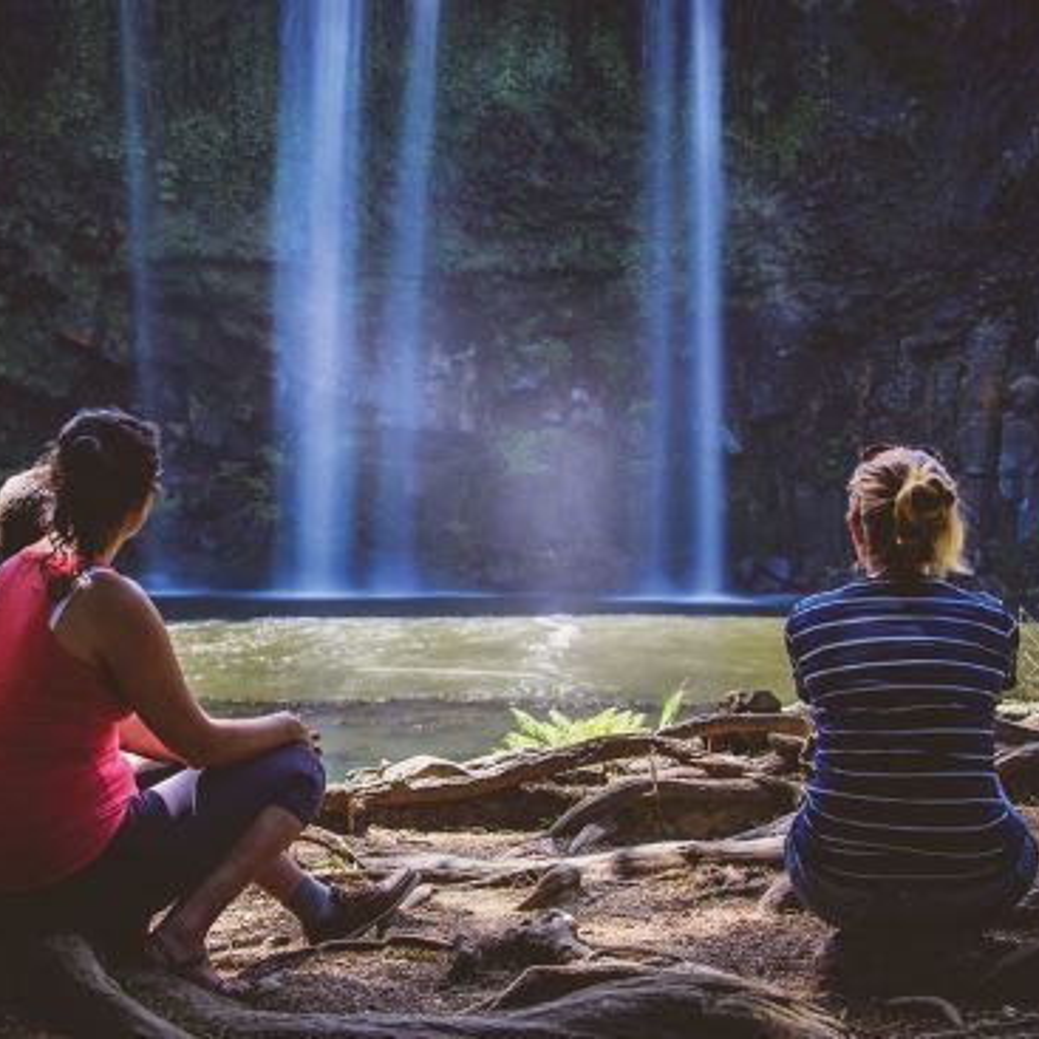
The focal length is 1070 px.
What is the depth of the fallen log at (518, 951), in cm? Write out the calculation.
Edge pixels: (444, 975), (589, 947)
Real span ≈ 34.7 cm
Apparent span = √((589 − 444)² + (975 − 947)²) = 148 px
Distance from the camera = focal length × real span ÷ apparent span = 1070 × 34.7 ÷ 148 = 250.9 cm
